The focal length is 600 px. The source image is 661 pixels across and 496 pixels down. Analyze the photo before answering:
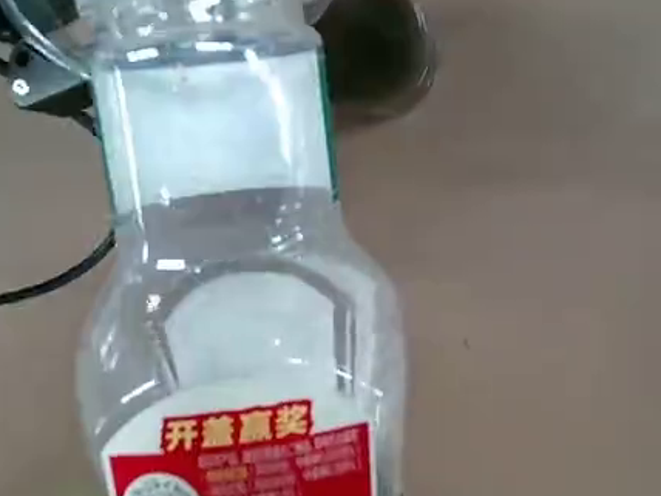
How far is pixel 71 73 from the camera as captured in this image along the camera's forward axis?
21.5cm

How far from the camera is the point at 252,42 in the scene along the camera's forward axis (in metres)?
0.091

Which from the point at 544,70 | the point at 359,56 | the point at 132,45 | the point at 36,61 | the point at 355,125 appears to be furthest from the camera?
the point at 355,125

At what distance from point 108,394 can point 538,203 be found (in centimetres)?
45.9

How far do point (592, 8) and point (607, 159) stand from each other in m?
0.117

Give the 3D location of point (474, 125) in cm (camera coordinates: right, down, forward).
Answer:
(11.9, -10.1, 50.1)

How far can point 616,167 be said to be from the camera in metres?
0.478

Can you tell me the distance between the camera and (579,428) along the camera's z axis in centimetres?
51.4

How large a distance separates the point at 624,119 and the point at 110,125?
0.470 metres

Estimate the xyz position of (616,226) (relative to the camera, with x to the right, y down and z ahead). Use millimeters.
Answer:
(230, -17, 484)

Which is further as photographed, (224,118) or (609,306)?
(609,306)

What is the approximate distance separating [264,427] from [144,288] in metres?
0.028

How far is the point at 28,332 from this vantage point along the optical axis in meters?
0.651

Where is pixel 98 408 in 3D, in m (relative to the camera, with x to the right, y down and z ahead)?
(-0.036, 0.025, 0.091)

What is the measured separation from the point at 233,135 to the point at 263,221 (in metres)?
0.014

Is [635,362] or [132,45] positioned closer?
[132,45]

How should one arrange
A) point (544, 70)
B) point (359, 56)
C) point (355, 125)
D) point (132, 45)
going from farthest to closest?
point (355, 125) > point (544, 70) > point (359, 56) > point (132, 45)

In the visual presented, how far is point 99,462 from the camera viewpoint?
0.092 meters

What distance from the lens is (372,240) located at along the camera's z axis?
0.537 m

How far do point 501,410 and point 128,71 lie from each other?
1.659 feet

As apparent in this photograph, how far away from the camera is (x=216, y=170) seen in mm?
92

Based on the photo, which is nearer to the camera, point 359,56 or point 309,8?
point 309,8

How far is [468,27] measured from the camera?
0.491 metres
